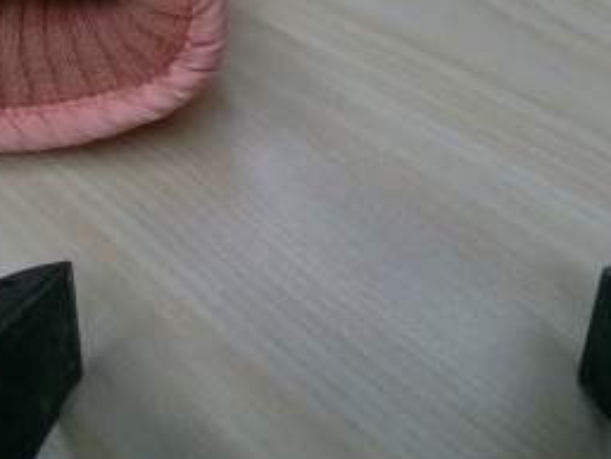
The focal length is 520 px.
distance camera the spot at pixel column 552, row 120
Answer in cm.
12.9 cm

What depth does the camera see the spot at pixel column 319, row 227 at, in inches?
4.4 in

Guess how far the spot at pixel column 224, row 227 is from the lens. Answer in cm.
11.1 cm

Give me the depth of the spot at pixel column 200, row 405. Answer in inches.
3.7 in

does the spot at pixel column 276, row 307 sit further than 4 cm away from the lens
yes

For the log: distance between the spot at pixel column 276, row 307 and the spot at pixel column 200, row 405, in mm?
24 mm

